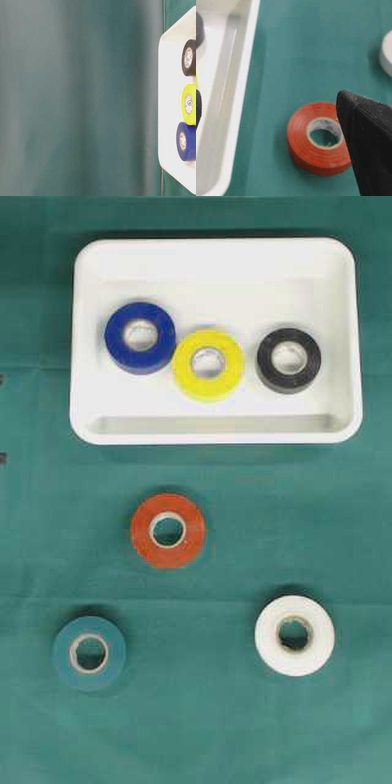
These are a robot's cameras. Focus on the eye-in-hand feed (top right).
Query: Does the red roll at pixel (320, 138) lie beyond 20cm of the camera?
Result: yes
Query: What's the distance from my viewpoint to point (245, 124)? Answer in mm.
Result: approx. 417mm
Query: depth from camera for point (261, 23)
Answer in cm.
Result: approx. 51cm
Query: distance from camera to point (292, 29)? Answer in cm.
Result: approx. 50cm
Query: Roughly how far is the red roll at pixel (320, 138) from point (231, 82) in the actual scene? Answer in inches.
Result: approx. 4in
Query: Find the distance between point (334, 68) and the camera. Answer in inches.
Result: approx. 19in
